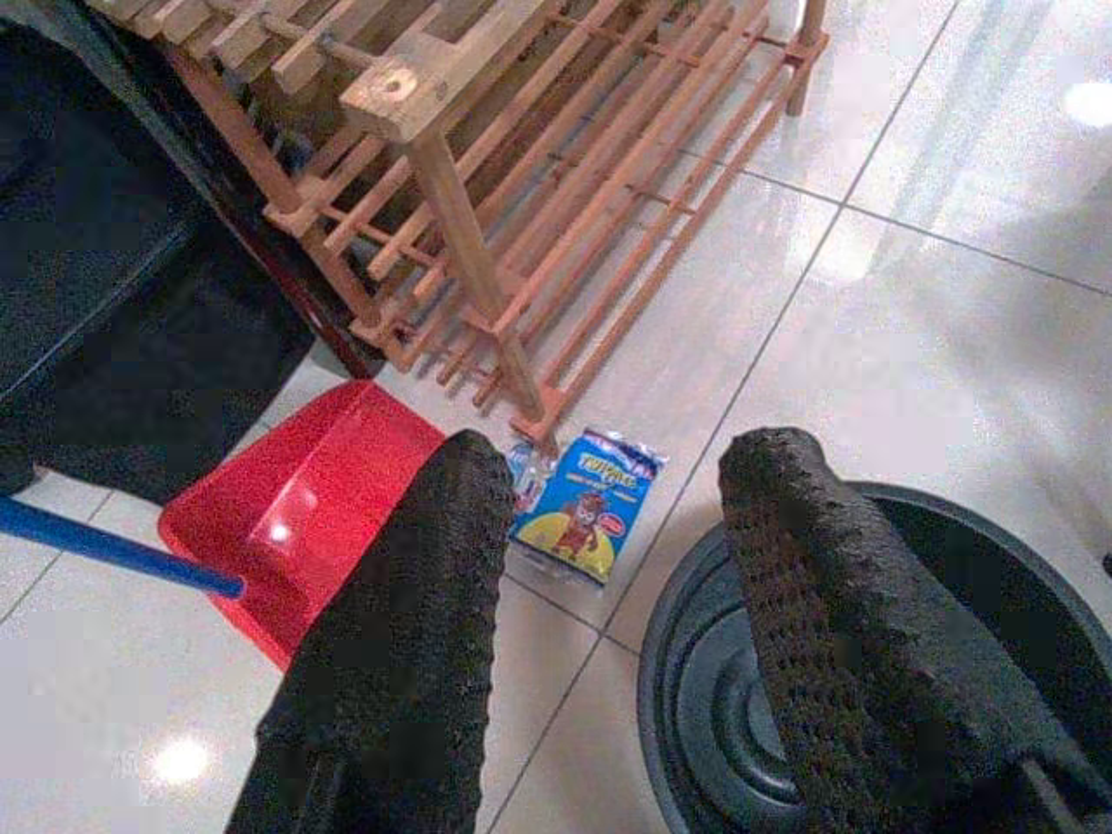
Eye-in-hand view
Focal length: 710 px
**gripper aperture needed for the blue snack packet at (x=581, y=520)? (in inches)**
Roughly 3.6 inches.

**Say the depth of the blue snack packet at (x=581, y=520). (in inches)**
That's 27.4 inches.

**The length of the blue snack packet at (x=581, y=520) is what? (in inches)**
It comes to about 5.5 inches.

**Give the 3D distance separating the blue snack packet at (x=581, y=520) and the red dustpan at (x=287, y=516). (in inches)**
Approximately 12.8 inches.

